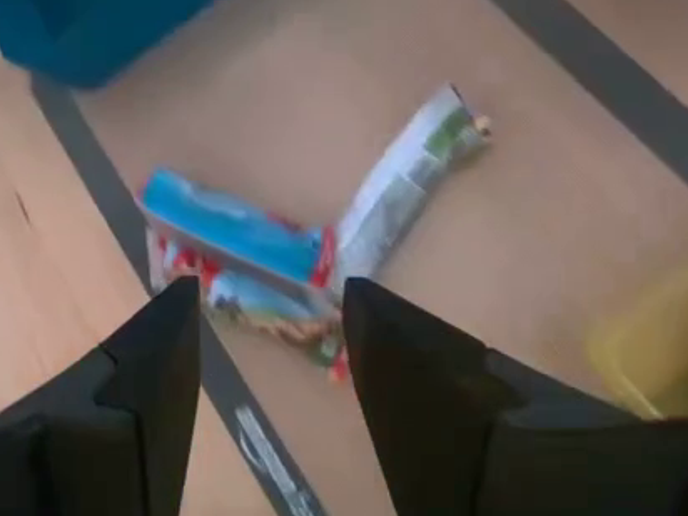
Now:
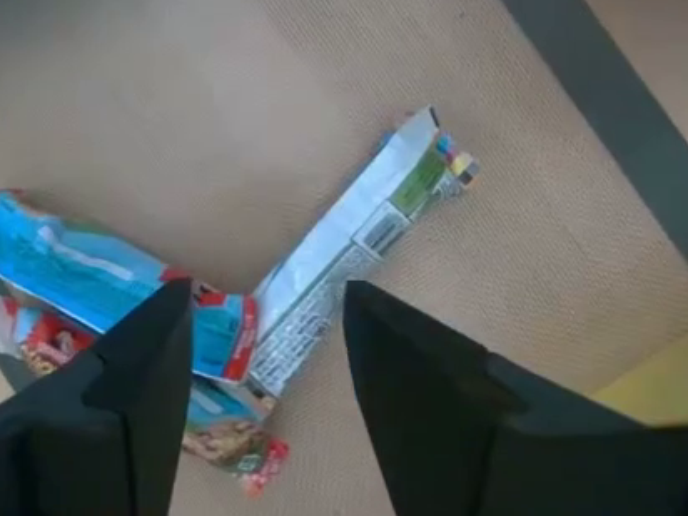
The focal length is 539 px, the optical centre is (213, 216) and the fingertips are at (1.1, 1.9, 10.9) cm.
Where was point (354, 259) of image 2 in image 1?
[401, 189]
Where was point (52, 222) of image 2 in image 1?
[193, 184]
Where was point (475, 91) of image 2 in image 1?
[493, 77]
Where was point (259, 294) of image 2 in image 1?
[334, 224]
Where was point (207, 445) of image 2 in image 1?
[297, 331]
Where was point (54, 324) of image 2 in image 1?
[191, 252]
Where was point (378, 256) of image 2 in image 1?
[419, 189]
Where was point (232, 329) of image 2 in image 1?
[316, 248]
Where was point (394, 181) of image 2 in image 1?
[426, 132]
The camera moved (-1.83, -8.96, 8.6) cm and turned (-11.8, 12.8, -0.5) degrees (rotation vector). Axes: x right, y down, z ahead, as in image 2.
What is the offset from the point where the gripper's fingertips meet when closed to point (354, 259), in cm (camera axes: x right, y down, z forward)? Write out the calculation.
In image 1: (401, 189)
Lens distortion: small
Without the rotation = (401, 189) rotated by (11.8, -12.8, 0.5) degrees = (278, 80)
Disparity in y = 80 − 259 = -179 px
Pixels from centre = 80 − 216 = -136 px
Depth = (focal length × move down − pixels from centre × move ahead) ÷ disparity = (539 × (-8.96) − (-136) × 8.6) ÷ (-179) = (-4829.44 − (-1169.6)) ÷ (-179) = -3659.84 ÷ (-179) = 20.4 cm
Right of the camera = (x − centre x) × depth ÷ focal length = (354 − 213) × 20.4 ÷ 539 = 5.3 cm
Down from the camera = (y − centre y) × depth ÷ focal length = (259 − 216) × 20.4 ÷ 539 = 1.6 cm
Offset = (right, down, depth) − fingertips = (5.3, 1.6, 20.4) − (1.1, 1.9, 10.9) = (4.2, -0.3, 9.5) cm
If I closed now, would that point be between the fingertips? no
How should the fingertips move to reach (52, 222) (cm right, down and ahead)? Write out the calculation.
In image 1: (193, 184)
Lens distortion: small
Without the rotation = (193, 184) rotated by (11.8, -12.8, 0.5) degrees = (67, 65)
Disparity in y = 65 − 222 = -157 px
Pixels from centre = 65 − 216 = -151 px
Depth = (focal length × move down − pixels from centre × move ahead) ÷ disparity = (539 × (-8.96) − (-151) × 8.6) ÷ (-157) = (-4829.44 − (-1298.6)) ÷ (-157) = -3530.84 ÷ (-157) = 22.5 cm
Right of the camera = (x − centre x) × depth ÷ focal length = (52 − 213) × 22.5 ÷ 539 = -6.7 cm
Down from the camera = (y − centre y) × depth ÷ focal length = (222 − 216) × 22.5 ÷ 539 = 0.3 cm
Offset = (right, down, depth) − fingertips = (-6.7, 0.3, 22.5) − (1.1, 1.9, 10.9) = (-7.8, -1.6, 11.6) cm
If I closed now, would that point be between the fingertips? no
